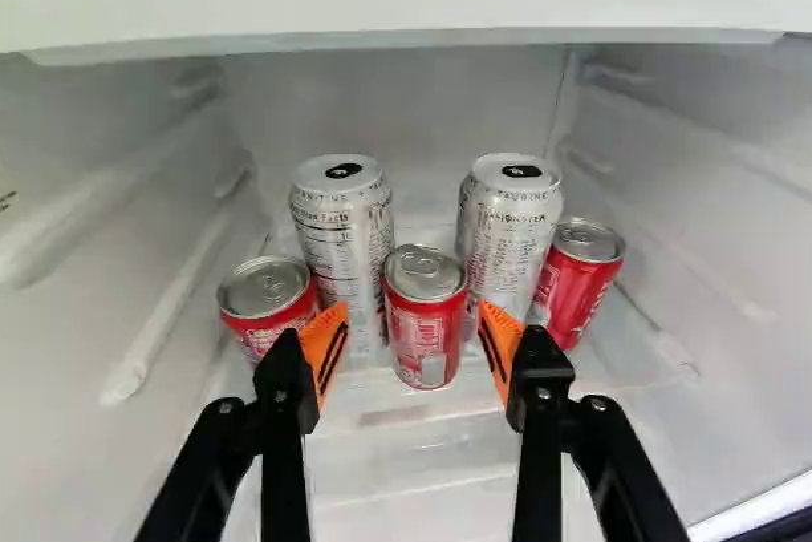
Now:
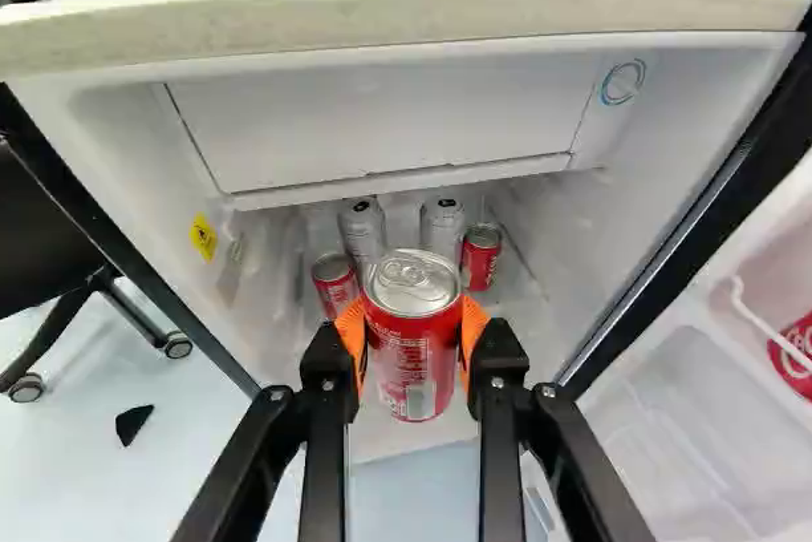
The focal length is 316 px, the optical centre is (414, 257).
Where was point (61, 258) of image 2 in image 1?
out of view
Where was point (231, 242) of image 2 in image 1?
out of view
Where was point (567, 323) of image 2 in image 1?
[758, 429]
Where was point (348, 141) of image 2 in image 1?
out of view
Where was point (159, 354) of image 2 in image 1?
hidden
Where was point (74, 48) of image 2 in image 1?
out of view
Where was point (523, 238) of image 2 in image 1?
[629, 257]
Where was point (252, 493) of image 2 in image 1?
on the gripper
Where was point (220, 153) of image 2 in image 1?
out of view
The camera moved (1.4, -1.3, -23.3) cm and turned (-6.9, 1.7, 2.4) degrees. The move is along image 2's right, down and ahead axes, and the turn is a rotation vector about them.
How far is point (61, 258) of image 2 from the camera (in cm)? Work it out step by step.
Same point in image 1: out of view, so can't triangulate
Depth by eye ~ 52.9 cm
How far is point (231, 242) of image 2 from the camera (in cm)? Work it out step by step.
Same point in image 1: out of view, so can't triangulate
Depth by eye ~ 29.8 cm
